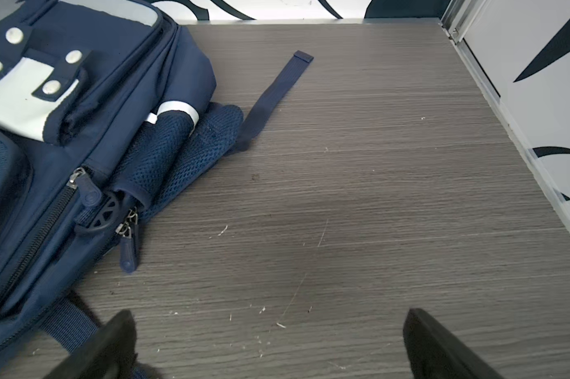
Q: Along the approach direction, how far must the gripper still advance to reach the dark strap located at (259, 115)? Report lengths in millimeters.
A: 252 millimeters
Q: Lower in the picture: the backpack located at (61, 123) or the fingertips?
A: the fingertips
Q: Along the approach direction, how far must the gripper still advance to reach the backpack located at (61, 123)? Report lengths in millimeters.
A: 140 millimeters
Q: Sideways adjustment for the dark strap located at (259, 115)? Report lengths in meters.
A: left 0.028 meters
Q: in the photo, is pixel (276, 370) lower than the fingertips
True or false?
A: true
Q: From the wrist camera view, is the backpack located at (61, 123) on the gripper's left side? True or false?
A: true
